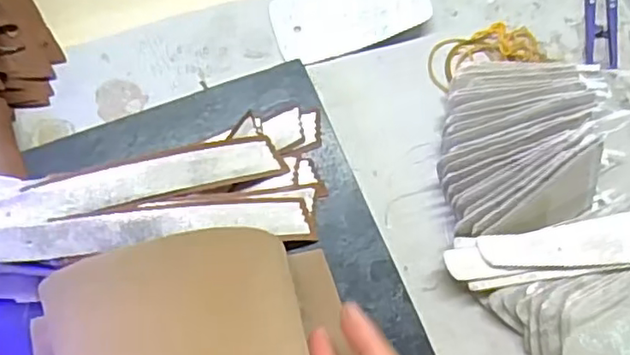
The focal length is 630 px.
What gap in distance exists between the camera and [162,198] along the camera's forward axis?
1.080ft

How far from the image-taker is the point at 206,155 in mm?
341

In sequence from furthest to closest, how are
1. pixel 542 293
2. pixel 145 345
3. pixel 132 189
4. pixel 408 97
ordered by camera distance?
1. pixel 408 97
2. pixel 542 293
3. pixel 132 189
4. pixel 145 345

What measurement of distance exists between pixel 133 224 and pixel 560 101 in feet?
0.808

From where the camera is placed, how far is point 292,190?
1.179 ft

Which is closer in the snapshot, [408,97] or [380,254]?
[380,254]

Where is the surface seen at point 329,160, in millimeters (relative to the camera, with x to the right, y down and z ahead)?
(9, -10, 373)

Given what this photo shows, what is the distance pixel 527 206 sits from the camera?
0.359 meters

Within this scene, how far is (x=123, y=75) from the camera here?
0.409 meters

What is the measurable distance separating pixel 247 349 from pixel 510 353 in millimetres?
198

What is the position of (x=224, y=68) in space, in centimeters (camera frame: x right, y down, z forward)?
(-5.9, -7.2, 41.2)

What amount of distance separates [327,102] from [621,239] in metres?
0.195

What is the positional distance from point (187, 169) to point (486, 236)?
0.176 m

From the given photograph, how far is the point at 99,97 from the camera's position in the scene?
0.405 metres

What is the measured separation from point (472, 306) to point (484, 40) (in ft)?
0.577

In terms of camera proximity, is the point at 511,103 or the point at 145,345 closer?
the point at 145,345

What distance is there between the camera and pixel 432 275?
0.378m

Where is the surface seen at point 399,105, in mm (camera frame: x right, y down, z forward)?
(55, -47, 409)

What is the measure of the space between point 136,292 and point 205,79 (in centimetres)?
21.3

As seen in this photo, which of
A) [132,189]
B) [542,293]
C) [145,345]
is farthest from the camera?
[542,293]

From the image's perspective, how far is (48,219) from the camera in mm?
306

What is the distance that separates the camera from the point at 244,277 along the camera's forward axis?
24.7cm
